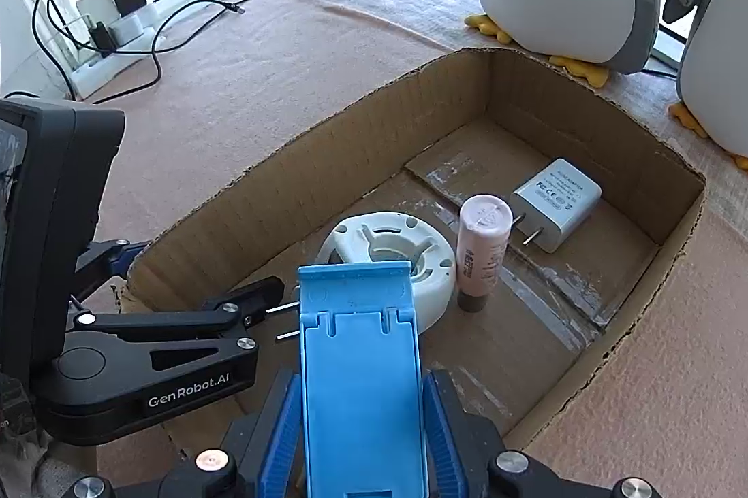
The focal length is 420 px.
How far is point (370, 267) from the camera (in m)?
0.13
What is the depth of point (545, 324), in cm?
19.9
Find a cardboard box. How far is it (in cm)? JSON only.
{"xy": [291, 148], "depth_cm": 20.3}
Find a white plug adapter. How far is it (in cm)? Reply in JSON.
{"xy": [558, 202], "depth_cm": 20.1}
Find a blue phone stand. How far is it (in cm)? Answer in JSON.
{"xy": [363, 400], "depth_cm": 11.7}
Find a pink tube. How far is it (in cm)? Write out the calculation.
Location: (482, 250)
Edge pixels: (455, 250), (504, 255)
Apparent span = √((504 − 455)² + (255 − 250)²) = 49 px
Actual span ≈ 2.0 cm
Distance from the camera = focal length × actual span / apparent span = 420 × 2.0 / 49 = 17.1 cm
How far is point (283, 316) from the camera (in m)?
0.22
